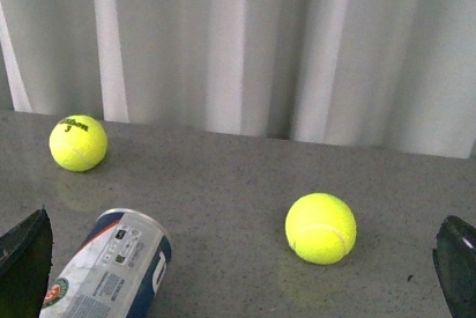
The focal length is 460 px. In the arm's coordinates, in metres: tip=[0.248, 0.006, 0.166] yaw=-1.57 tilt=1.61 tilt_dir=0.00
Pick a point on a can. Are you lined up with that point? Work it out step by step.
Can: at (101, 313)
Spot straight below the gripper: below the image
Offset right in the image: about -0.077 m
Offset up in the image: about 0.136 m
Image right, in the arm's axes = (cos(yaw), sin(yaw)) = (cos(-1.57), sin(-1.57)) = (0.001, -1.000)
Image up, in the arm's axes = (-sin(yaw), cos(yaw)) = (1.000, 0.001)
Move = offset right * image right + offset up * image up = -0.077 * (0.001, -1.000) + 0.136 * (1.000, 0.001) = (0.136, 0.077) m
Goal = tip + move = (0.248, 0.006) + (0.136, 0.077) = (0.384, 0.083) m
Distance to move = sqrt(0.136^2 + 0.077^2) = 0.156 m
Lined up (within 0.02 m)? 0.156 >= 0.02, so no
